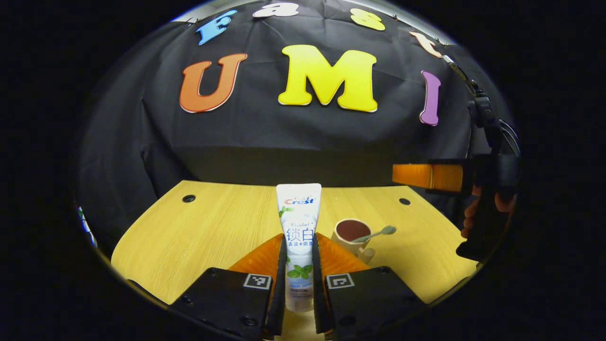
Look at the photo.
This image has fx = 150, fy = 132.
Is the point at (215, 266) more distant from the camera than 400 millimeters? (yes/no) No.
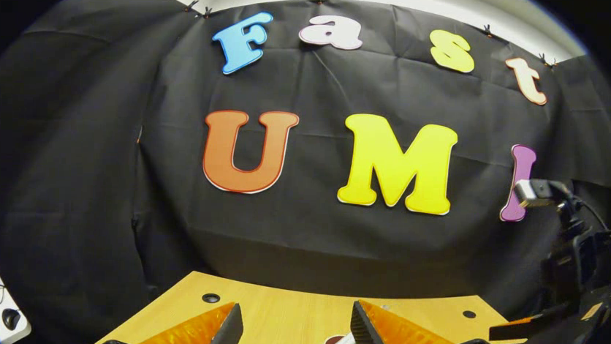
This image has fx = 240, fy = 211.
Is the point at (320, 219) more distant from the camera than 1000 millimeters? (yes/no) No.
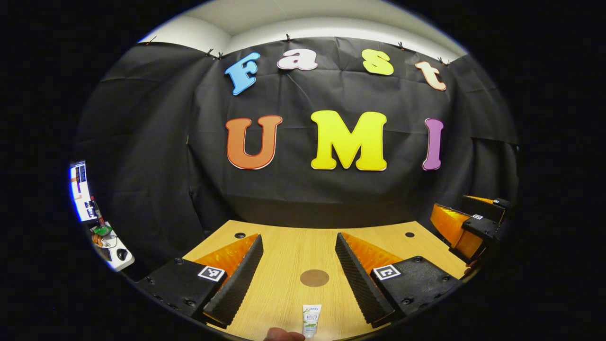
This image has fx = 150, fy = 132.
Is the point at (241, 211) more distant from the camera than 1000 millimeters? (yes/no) No.
